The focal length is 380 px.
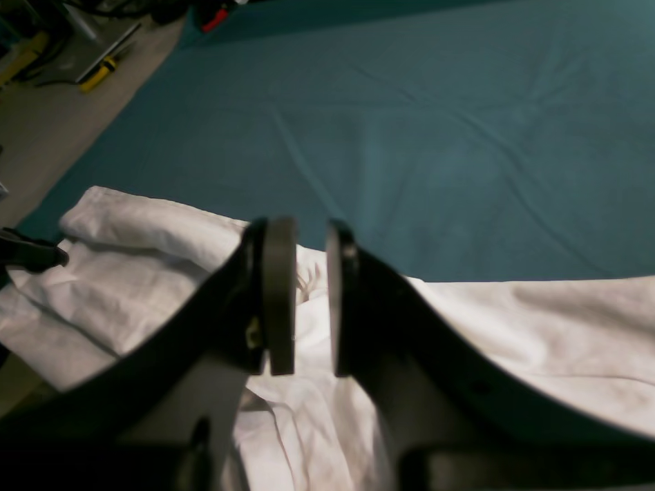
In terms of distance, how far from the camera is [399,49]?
1.478 feet

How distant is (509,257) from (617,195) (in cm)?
8.7

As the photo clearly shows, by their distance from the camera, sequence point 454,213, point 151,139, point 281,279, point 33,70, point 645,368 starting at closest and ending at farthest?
point 281,279
point 645,368
point 454,213
point 151,139
point 33,70

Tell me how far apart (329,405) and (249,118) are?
14.30 inches

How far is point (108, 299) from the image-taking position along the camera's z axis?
36.5 cm

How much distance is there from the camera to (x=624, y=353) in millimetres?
226

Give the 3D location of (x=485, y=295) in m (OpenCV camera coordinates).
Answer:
(0.110, 0.035, 0.270)

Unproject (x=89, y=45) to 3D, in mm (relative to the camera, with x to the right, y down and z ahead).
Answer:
(-555, -466, 850)

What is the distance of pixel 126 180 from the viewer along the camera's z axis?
0.504 metres

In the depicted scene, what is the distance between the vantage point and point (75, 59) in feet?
2.771

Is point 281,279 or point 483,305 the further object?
point 483,305

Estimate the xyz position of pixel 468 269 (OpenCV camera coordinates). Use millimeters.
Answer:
(105, 18, 288)

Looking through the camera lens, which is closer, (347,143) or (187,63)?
(347,143)

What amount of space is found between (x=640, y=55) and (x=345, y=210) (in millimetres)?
284

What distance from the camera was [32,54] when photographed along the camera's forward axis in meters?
0.982

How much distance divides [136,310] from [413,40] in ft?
1.395

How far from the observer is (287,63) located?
513mm

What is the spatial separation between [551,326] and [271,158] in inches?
12.25

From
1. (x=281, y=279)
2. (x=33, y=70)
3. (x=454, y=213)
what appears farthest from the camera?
(x=33, y=70)

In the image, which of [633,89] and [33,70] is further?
[33,70]

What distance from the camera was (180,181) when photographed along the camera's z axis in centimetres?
46.0

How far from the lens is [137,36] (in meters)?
0.777

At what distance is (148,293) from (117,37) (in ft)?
2.391
